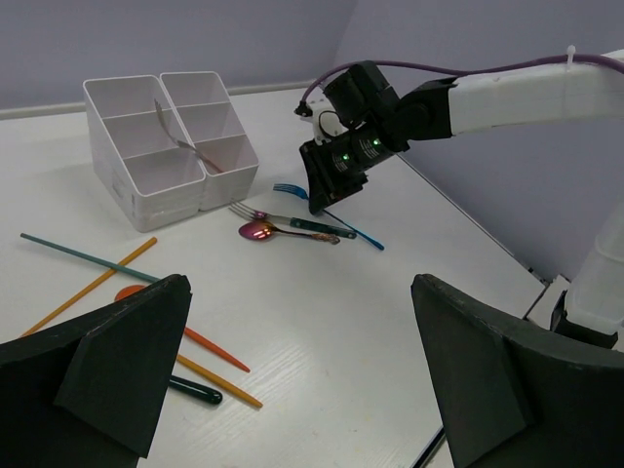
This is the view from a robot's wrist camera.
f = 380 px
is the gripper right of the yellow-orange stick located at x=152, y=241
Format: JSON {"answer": true}
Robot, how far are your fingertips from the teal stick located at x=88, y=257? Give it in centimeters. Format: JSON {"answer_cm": 39.2}
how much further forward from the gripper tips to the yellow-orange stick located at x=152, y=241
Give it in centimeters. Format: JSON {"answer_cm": 22.7}
